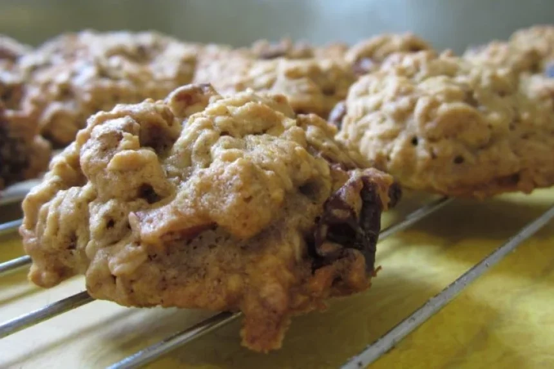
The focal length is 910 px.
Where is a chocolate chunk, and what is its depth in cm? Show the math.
Position in the image: (348, 225)
Edges: (316, 268), (373, 183)
Span in pixels = √((373 - 316)² + (268 - 183)²) = 102 px
Physical span ≈ 1.7 cm
Depth = focal length · physical span / span in pixels = 910 · 1.7 / 102 = 15.2 cm
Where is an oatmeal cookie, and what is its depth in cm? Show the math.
Position in the image: (210, 208)
Edges: (25, 201), (378, 216)
Span in pixels = √((378 - 25)² + (216 - 201)²) = 353 px
Physical span ≈ 5.7 cm
Depth = focal length · physical span / span in pixels = 910 · 5.7 / 353 = 14.7 cm
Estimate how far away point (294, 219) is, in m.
0.15
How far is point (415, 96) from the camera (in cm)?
19.4
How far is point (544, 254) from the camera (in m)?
0.18
